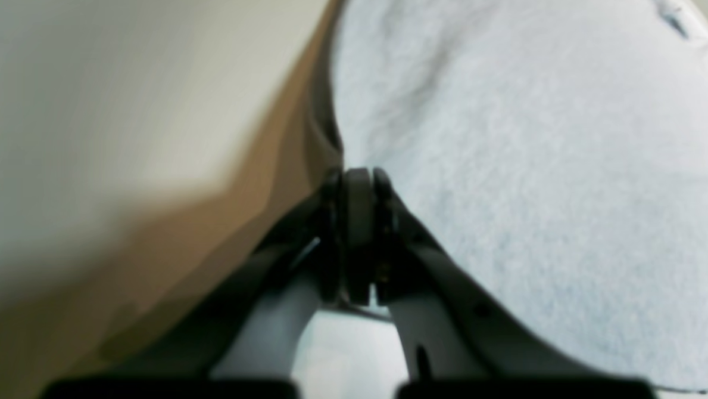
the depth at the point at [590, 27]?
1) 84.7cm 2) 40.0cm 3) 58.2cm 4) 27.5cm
4)
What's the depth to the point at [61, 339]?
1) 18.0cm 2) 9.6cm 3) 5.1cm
2)
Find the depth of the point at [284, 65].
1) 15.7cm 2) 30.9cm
1)
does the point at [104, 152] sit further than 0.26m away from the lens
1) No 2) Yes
1)
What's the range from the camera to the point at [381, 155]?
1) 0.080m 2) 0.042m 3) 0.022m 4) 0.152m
4)
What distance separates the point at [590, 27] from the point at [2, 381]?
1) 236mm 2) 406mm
2)
